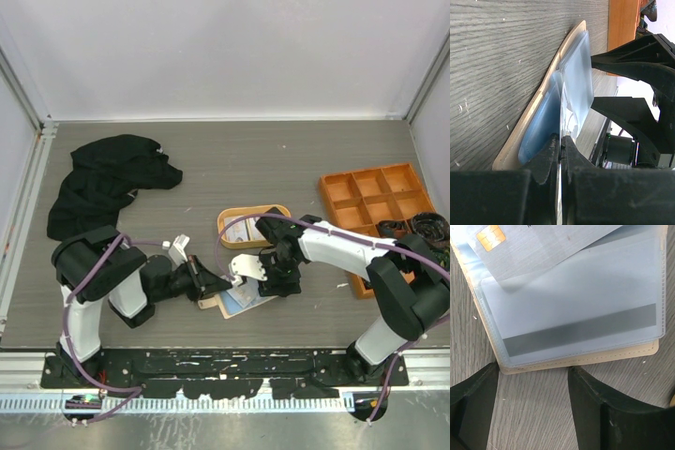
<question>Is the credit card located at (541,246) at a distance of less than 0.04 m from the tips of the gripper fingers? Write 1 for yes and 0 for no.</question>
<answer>0</answer>
